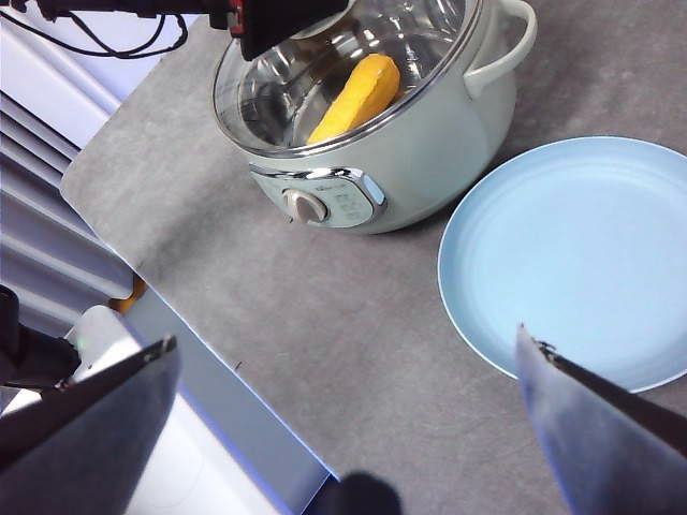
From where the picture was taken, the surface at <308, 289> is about 46.1 cm away.
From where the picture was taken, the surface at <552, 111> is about 43.2 cm away.
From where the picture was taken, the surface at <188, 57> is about 78.1 cm away.
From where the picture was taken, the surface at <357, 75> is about 43.3 cm away.
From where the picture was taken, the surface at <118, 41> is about 131.2 cm away.
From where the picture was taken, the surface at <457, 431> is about 34.4 cm away.
